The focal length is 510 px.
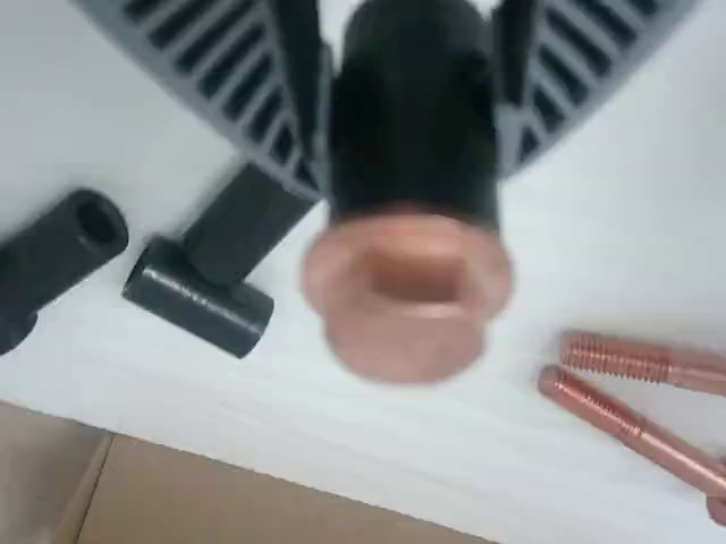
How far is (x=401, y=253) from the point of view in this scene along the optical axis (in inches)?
3.89

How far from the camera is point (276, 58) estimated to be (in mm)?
105
